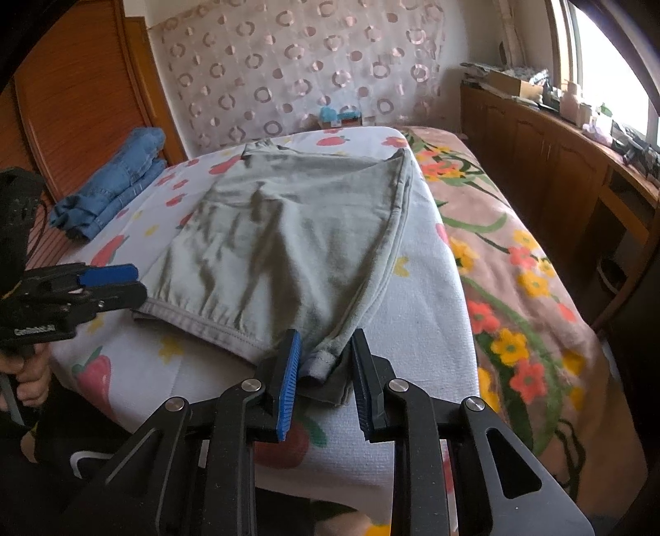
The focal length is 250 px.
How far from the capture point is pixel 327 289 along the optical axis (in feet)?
0.466

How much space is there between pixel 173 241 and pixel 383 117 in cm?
200.8

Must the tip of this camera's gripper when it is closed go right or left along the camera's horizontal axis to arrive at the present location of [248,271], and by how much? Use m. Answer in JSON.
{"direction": "left", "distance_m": 0.052}

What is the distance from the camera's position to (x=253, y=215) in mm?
210

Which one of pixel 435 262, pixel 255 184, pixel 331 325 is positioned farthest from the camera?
pixel 255 184

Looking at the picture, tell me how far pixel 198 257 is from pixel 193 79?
2278 mm

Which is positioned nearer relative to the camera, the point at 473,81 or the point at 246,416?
the point at 246,416

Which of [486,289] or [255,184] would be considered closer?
[255,184]

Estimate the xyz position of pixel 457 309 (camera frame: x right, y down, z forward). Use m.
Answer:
(0.076, 0.020, 0.129)

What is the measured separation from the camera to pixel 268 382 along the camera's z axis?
0.081m

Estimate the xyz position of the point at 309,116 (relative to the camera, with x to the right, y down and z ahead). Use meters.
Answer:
(-0.107, -1.271, 1.769)

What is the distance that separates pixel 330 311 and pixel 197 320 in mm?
83

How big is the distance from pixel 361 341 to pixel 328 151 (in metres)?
0.298

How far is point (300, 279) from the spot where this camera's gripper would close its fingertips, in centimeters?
3.9

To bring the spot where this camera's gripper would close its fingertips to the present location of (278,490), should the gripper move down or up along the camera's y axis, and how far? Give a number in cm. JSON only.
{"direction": "down", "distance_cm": 5.9}

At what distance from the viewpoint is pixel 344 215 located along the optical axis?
192 mm

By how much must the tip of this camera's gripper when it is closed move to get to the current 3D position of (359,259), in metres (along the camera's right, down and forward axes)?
(0.021, -0.045, 0.026)

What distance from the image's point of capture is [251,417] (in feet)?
0.211

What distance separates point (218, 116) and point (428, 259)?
228.7 cm

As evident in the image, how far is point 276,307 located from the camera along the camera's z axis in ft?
0.460

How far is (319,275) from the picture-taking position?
0.490ft

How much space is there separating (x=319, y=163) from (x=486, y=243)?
46.1 centimetres

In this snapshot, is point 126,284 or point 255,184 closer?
point 126,284

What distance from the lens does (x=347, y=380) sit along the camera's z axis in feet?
0.337

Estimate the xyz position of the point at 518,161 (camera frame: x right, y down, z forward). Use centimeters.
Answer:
(109.5, -63.0, 100.3)

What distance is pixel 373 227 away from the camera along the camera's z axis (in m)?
0.177

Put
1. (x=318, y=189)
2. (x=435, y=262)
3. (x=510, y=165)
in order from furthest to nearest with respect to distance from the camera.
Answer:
1. (x=510, y=165)
2. (x=318, y=189)
3. (x=435, y=262)
